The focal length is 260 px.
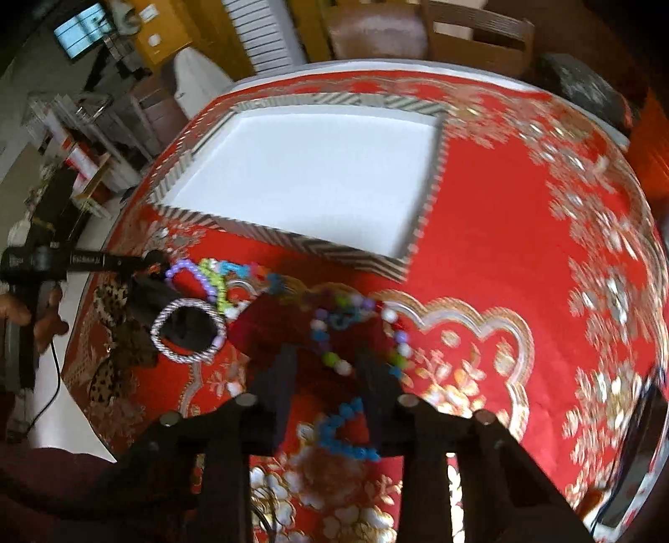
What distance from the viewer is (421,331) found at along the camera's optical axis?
0.566 feet

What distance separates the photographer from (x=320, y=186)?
0.804 feet

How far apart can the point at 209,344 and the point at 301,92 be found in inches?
17.16

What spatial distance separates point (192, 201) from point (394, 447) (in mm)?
338

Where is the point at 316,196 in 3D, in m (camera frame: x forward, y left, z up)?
(0.241, 0.007, 0.088)

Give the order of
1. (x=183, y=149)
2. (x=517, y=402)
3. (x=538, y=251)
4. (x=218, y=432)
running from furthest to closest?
(x=183, y=149)
(x=538, y=251)
(x=517, y=402)
(x=218, y=432)

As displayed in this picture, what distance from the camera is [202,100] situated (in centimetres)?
70.2

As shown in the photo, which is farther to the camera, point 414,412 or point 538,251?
point 538,251

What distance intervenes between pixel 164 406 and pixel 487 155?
43.6 cm

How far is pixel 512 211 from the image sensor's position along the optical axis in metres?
0.190

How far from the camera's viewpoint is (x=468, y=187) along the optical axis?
21.0cm

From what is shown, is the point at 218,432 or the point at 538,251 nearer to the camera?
the point at 218,432

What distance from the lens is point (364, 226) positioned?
21.4cm

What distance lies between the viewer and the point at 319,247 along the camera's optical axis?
0.190m

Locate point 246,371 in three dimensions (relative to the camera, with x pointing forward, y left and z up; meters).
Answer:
(0.190, 0.061, -0.068)

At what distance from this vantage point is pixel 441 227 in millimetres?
201

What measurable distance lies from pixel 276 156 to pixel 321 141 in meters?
0.058

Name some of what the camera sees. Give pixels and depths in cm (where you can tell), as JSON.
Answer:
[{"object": "table", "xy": [498, 202], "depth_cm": 19.7}, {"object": "silver striped bangle", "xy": [188, 331]}, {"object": "multicoloured bead necklace", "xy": [334, 359]}, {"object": "leopard-print scrunchie", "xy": [112, 334], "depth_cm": 21.7}, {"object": "purple bead bracelet", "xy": [188, 267]}]
